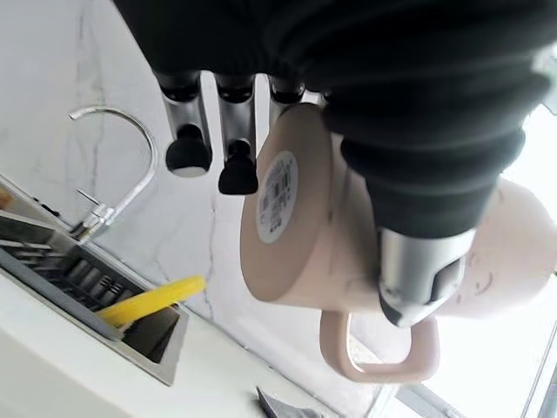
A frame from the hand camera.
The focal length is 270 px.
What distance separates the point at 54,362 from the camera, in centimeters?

Somewhere near 20.0 centimeters.

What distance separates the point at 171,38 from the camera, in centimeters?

Somewhere near 7.1 centimeters.

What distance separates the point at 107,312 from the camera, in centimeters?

Somewhere near 31.4 centimeters.

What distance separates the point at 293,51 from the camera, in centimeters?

Somewhere near 6.2 centimeters.

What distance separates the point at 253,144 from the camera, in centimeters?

Somewhere near 14.0 centimeters.

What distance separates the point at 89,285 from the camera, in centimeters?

Somewhere near 53.7 centimeters.

